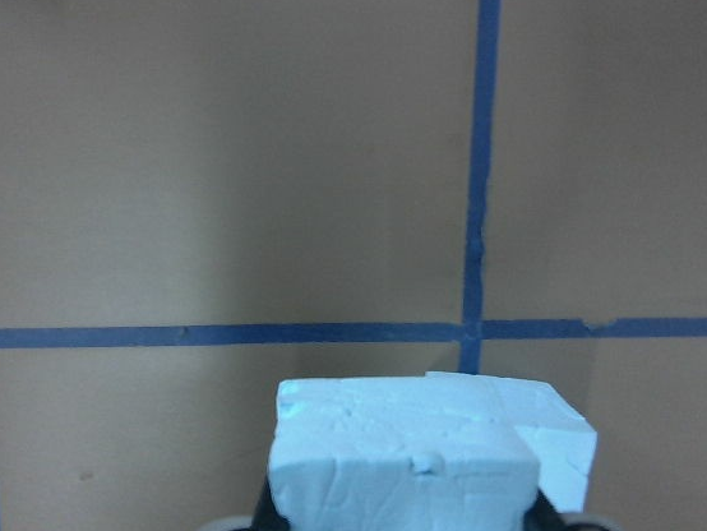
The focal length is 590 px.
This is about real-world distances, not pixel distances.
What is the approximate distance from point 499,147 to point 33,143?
0.214 metres

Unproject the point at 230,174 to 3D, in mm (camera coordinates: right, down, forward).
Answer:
(-57, -42, 275)

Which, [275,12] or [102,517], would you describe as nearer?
[275,12]

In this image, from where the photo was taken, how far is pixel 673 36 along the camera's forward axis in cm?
27.0

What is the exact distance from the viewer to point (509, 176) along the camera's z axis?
0.912 feet

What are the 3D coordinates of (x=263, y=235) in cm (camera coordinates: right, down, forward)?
(-4.3, -1.4, 27.9)

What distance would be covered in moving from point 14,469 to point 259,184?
7.42 inches

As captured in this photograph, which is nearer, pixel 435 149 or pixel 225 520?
pixel 435 149

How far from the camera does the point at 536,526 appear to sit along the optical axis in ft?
0.376

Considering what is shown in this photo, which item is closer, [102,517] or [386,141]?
[386,141]

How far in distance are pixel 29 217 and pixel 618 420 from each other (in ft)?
0.989

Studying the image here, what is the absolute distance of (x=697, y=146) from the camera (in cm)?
27.8

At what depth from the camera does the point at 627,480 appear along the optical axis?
302mm

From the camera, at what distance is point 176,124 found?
0.271 meters

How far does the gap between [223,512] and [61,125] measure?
20.3 cm

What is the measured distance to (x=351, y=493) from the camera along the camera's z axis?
0.421ft

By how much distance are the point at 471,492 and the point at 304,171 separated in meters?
0.180

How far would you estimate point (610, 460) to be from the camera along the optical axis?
0.300 metres

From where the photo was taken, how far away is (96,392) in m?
0.288

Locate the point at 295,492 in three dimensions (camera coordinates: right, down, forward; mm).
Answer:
(-12, 49, 127)

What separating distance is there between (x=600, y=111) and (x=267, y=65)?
0.154 m
